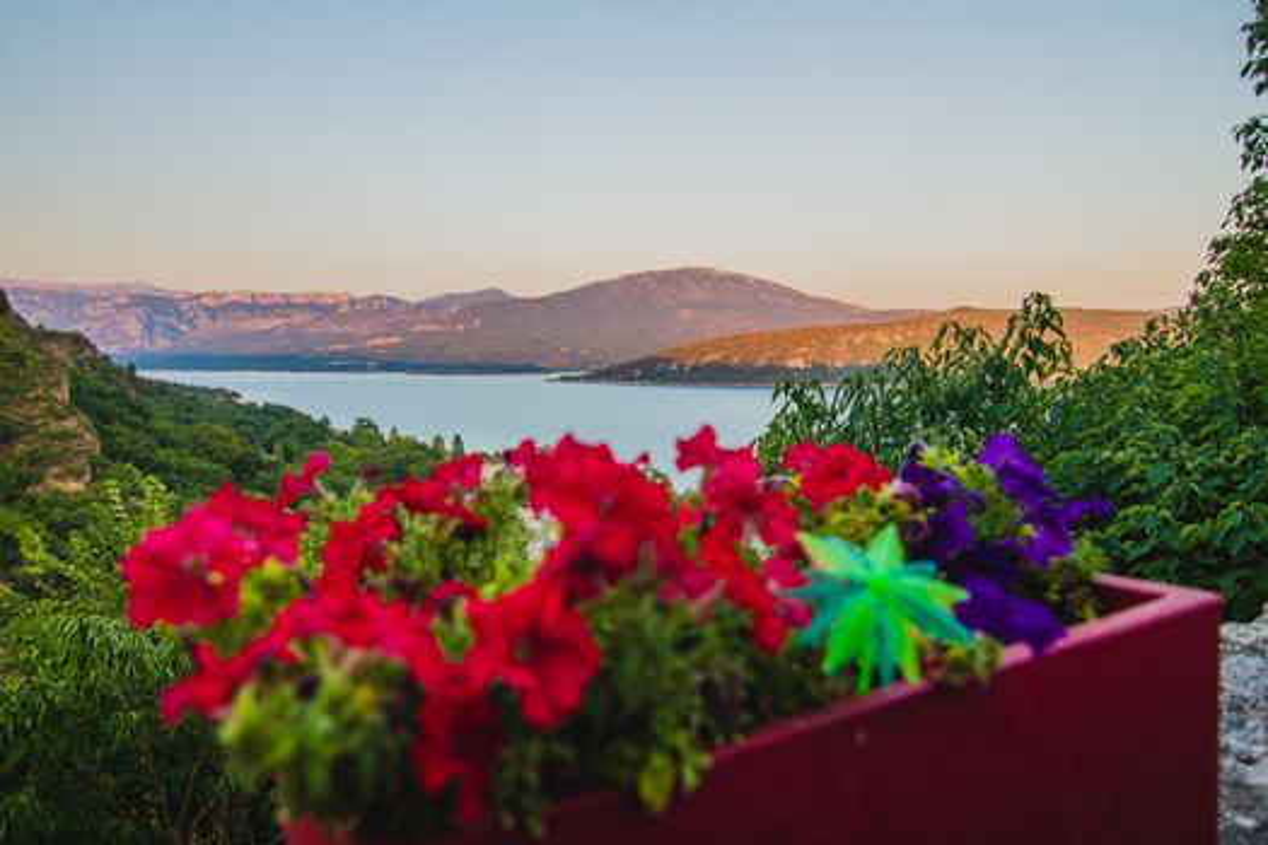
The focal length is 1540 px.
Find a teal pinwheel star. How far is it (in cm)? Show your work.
Position in the image: (875, 607)
Endpoints: (800, 539), (967, 643)
Apparent span = √((967 − 800)² + (643 − 539)²) = 197 px
Real span ≈ 10.6 cm
Depth = focal length × real span / apparent span = 1540 × 10.6 / 197 = 82.9 cm
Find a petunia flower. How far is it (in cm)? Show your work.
Position in the image: (537, 650)
Endpoints: (505, 595), (573, 711)
Apparent span = √((573 − 505)² + (711 − 595)²) = 134 px
Real span ≈ 6.0 cm
Depth = focal length × real span / apparent span = 1540 × 6.0 / 134 = 69.0 cm
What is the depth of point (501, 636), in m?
0.682
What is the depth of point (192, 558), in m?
0.757
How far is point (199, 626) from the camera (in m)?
0.749
